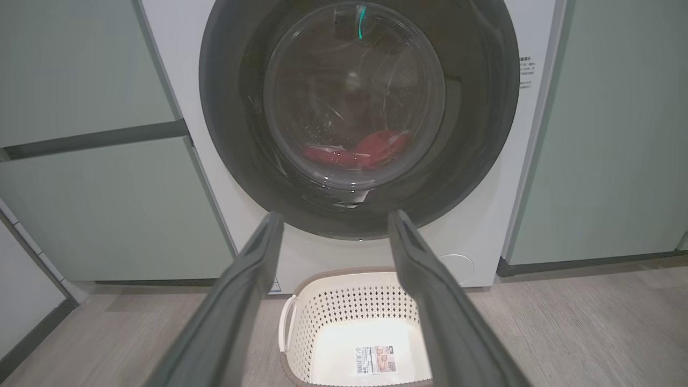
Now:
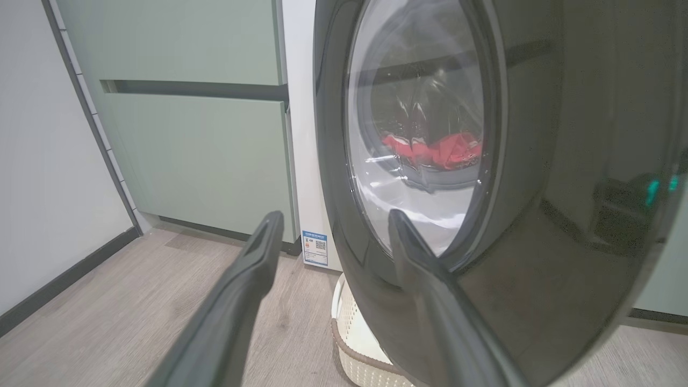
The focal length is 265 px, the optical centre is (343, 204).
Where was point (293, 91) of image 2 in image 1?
[191, 124]
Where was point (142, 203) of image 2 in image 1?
[70, 271]
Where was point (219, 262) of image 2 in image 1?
[167, 315]
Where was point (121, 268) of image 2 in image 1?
[59, 348]
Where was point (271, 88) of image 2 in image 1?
[169, 125]
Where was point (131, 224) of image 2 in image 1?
[63, 297]
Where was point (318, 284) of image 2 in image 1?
[276, 313]
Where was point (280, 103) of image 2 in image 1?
[184, 138]
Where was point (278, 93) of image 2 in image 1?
[178, 129]
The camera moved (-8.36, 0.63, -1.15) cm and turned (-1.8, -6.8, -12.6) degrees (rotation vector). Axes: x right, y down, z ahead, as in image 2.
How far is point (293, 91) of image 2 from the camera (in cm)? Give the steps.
Same point in image 1: (191, 124)
Lens distortion: small
Without the rotation = (191, 124) rotated by (1.8, 6.8, 12.6) degrees = (249, 93)
Shift in x = 249 - 293 = -44 px
Pixels from centre = 249 - 343 = -94 px
Depth = (focal length * move right - pixels from centre * move ahead) / shift = (265 * (-8.36) - (-94) * (-1.15)) / (-44) = (-2215.4 - 108.1) / (-44) = -2323.5 / (-44) = 52.8 cm
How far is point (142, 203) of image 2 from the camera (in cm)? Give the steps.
Same point in image 1: (70, 271)
Lens distortion: too large to triangulate
Depth by eye ≈ 87.6 cm
